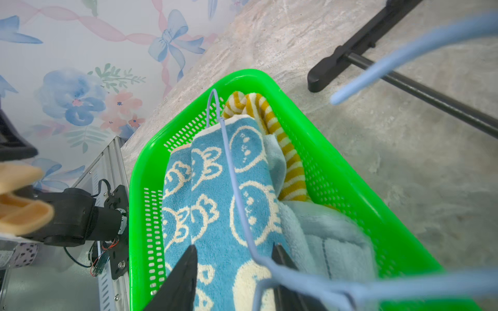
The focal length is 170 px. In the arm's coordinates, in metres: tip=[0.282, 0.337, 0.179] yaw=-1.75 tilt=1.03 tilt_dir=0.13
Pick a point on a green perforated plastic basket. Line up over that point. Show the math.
Green perforated plastic basket: at (336, 186)
Going straight down, the gripper lands at: (263, 255)
Error right in the image: about 0.059 m
Error up in the image: about 0.051 m
Image right, in the arm's axes = (cos(yaw), sin(yaw)) = (cos(-1.75), sin(-1.75)) = (-0.178, -0.984)
Image up, in the arm's axes = (-sin(yaw), cos(yaw)) = (0.984, -0.178)
Move = error right * image right + error up * image up = 0.059 * (-0.178, -0.984) + 0.051 * (0.984, -0.178) = (0.040, -0.067) m
New position = tip + move = (0.282, 0.337) + (0.040, -0.067) = (0.322, 0.270) m
Length of the move = sqrt(0.040^2 + (-0.067)^2) = 0.078 m
Already lined up (within 0.02 m)? 0.078 >= 0.02, so no
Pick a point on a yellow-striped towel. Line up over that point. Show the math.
Yellow-striped towel: at (251, 105)
Going straight down, the gripper lands at: (263, 255)
Error right in the image: about -0.015 m
Error up in the image: about 0.163 m
Image right, in the arm's axes = (cos(yaw), sin(yaw)) = (cos(-1.75), sin(-1.75)) = (-0.178, -0.984)
Image up, in the arm's axes = (-sin(yaw), cos(yaw)) = (0.984, -0.178)
Move = error right * image right + error up * image up = -0.015 * (-0.178, -0.984) + 0.163 * (0.984, -0.178) = (0.163, -0.014) m
New position = tip + move = (0.282, 0.337) + (0.163, -0.014) = (0.445, 0.323) m
Length of the move = sqrt(0.163^2 + (-0.014)^2) = 0.164 m
Already lined up (within 0.02 m)? 0.164 >= 0.02, so no
